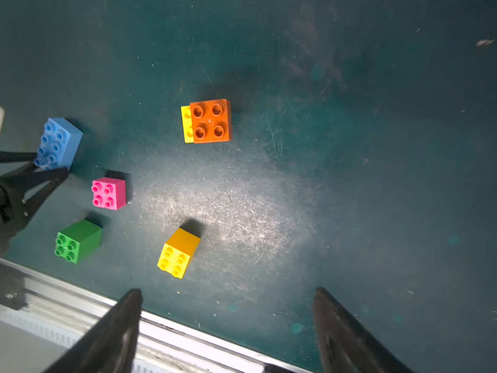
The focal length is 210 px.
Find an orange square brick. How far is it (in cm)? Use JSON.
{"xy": [211, 113], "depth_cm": 17.3}
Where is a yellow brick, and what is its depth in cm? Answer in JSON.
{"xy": [180, 246], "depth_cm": 24.2}
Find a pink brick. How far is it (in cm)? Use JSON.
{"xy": [108, 188], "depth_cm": 25.3}
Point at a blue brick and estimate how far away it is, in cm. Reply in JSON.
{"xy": [62, 136], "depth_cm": 25.4}
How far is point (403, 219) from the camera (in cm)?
21.4
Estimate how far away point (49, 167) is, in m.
0.26
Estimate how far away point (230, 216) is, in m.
0.25
